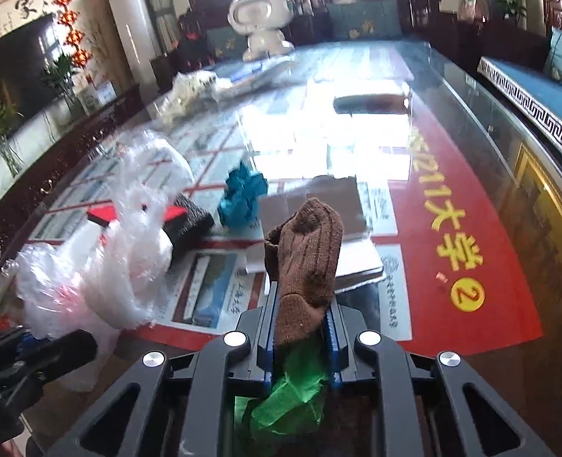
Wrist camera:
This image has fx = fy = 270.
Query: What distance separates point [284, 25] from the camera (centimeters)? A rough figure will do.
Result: 80 centimeters
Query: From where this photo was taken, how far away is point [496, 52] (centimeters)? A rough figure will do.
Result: 79 centimeters
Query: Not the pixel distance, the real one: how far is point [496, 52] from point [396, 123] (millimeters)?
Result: 1321 millimeters
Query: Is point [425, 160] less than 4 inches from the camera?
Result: no
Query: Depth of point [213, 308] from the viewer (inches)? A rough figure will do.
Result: 7 inches
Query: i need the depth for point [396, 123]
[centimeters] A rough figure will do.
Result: 30 centimeters
